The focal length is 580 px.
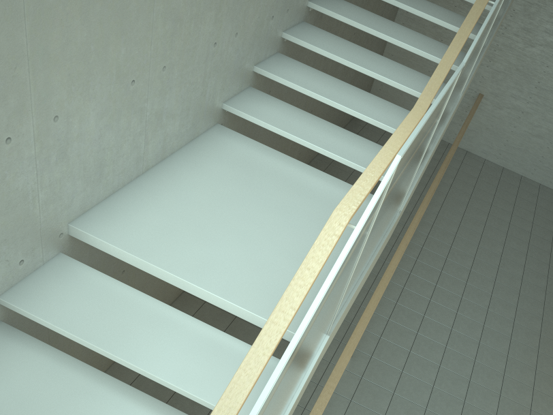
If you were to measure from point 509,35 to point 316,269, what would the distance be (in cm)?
800

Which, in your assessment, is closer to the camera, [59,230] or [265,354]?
[265,354]

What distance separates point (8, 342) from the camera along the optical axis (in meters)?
2.92

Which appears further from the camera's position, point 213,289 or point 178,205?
point 178,205

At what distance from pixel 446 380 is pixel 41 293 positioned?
379 centimetres

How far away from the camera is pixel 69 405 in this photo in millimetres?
2668

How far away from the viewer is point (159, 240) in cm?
340

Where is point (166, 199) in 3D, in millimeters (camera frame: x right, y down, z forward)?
(-676, -37, 3770)

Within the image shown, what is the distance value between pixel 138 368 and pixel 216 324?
2.45 m

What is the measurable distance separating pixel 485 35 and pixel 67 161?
310 cm

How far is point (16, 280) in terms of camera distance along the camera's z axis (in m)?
3.05

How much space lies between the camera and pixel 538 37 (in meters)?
9.05

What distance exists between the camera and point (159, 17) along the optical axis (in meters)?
3.54

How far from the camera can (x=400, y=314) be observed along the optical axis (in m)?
5.96

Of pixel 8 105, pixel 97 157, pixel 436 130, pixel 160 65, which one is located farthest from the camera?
pixel 436 130

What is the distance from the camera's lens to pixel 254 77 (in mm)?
5173

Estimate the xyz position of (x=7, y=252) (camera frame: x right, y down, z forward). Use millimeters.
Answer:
(-1301, 223, 2925)

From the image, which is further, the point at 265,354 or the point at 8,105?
the point at 8,105

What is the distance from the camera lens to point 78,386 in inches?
109

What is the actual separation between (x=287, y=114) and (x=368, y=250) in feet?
6.76

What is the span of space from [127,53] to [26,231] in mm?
1055

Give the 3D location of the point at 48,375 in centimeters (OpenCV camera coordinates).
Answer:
(-113, 80, 279)

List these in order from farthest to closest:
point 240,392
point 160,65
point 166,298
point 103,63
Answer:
point 166,298 → point 160,65 → point 103,63 → point 240,392
